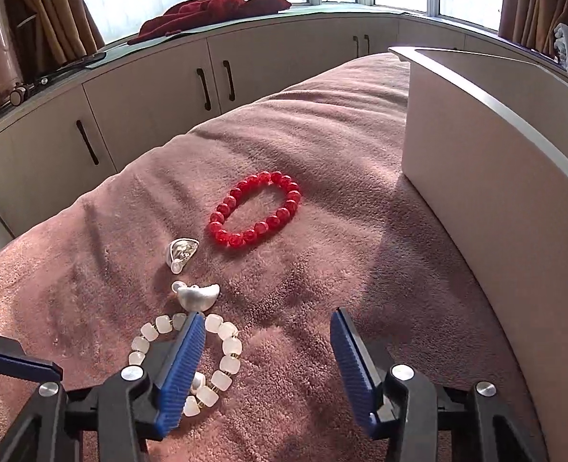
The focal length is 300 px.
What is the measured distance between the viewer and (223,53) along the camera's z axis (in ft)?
2.374

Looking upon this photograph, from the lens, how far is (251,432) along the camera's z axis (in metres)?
0.114

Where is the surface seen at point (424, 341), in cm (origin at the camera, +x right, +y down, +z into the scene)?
(7.4, 5.7, 13.4)

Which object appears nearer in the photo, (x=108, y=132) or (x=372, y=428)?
(x=372, y=428)

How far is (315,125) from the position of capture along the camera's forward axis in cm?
28.1

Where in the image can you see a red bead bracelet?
(256, 215)

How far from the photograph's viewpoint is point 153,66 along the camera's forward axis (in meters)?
0.617

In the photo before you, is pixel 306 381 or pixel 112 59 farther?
pixel 112 59

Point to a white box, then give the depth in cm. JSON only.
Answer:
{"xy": [509, 189], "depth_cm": 10.6}

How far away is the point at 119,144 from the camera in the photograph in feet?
2.190

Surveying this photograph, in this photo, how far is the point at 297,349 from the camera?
0.464 feet

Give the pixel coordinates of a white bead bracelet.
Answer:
[232,347]

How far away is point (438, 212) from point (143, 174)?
260 mm

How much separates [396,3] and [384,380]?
2384 millimetres

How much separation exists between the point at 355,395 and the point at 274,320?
0.080 metres

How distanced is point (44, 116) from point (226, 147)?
573mm

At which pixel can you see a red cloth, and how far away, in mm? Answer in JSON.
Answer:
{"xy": [211, 12], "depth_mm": 792}

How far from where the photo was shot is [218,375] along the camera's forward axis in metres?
0.136

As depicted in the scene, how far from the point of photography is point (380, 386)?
0.072m

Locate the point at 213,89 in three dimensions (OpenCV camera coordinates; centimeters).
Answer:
(-20.0, -41.1, 77.4)

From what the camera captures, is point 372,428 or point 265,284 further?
point 265,284
